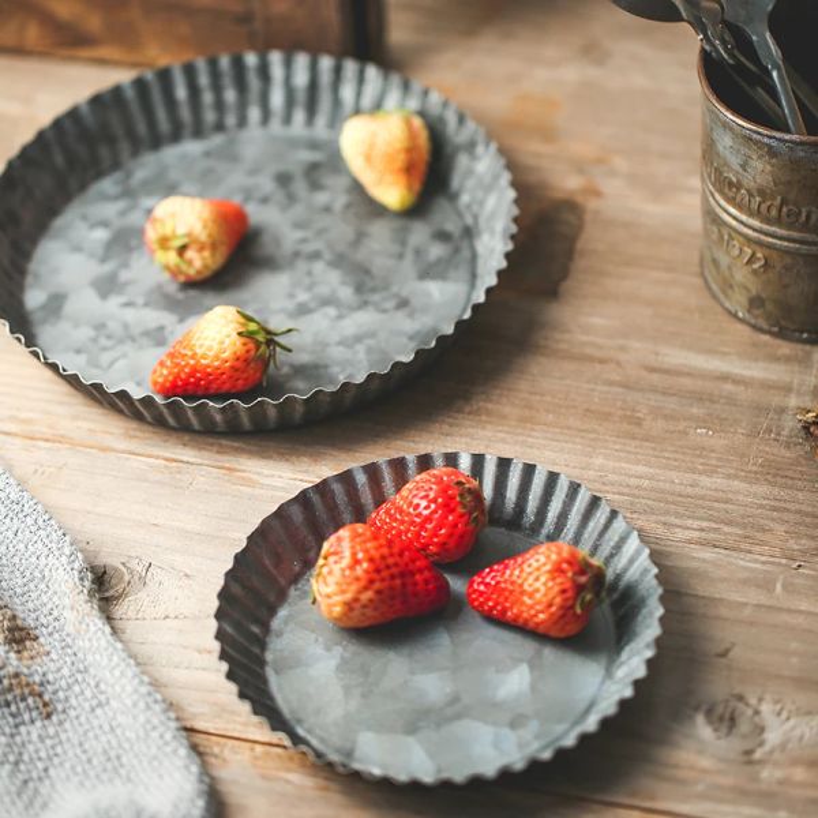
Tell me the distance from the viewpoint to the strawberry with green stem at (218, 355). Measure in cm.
74 centimeters
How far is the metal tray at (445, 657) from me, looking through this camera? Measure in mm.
672 millimeters
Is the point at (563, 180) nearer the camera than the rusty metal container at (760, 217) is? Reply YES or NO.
NO
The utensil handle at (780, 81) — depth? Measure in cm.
72 centimeters
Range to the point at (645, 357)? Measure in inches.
31 inches
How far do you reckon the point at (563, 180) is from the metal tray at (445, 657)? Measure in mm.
281 millimeters
